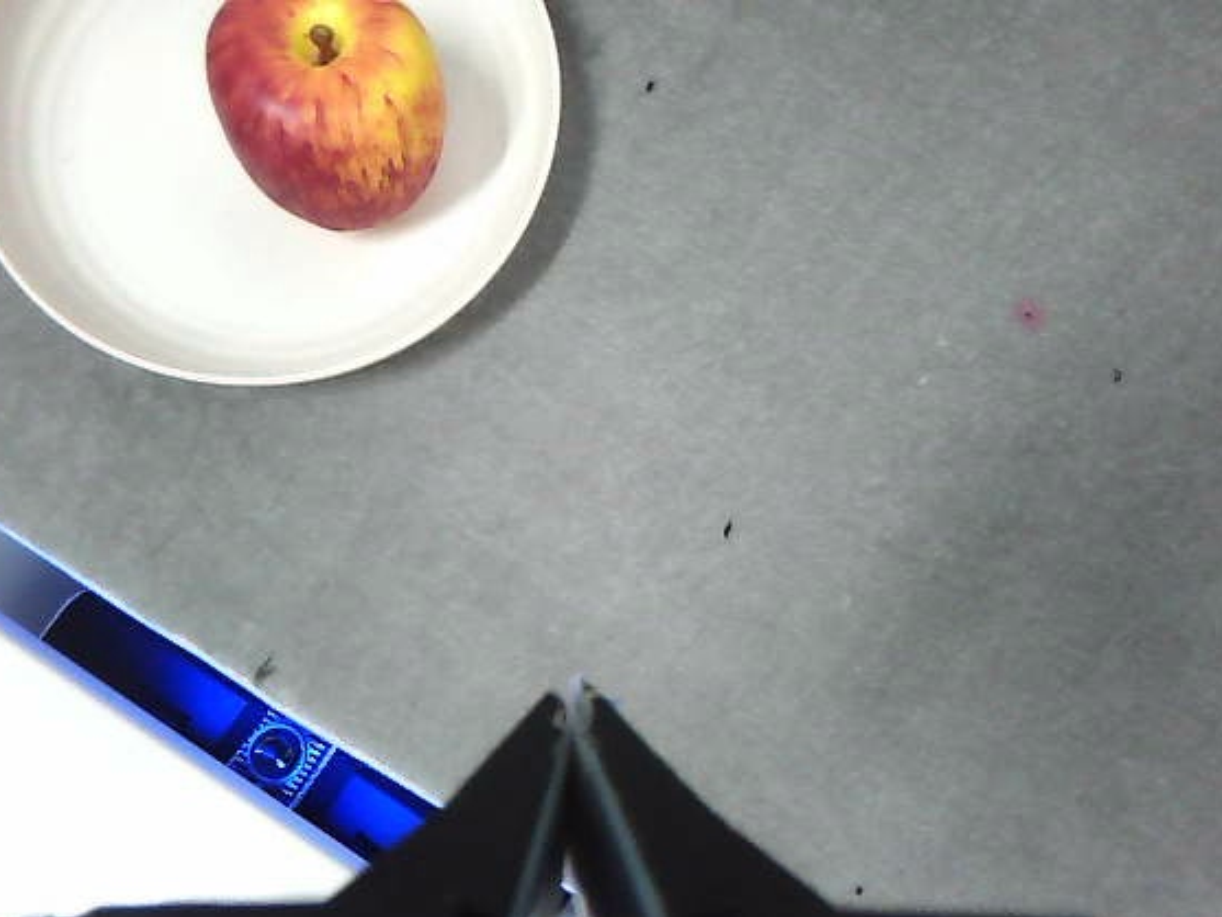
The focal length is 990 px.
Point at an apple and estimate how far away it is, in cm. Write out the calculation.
Pixel: (327, 106)
Edge pixels: (218, 115), (446, 115)
Apparent size = 446 - 218 = 228 px
Real size ≈ 6.9 cm
Depth = focal length × real size / apparent size = 990 × 6.9 / 228 = 30.0 cm
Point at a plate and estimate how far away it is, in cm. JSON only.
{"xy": [108, 198], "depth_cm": 34.8}
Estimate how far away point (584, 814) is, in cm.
10.8
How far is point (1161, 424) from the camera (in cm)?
35.0
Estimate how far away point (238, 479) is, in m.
0.341
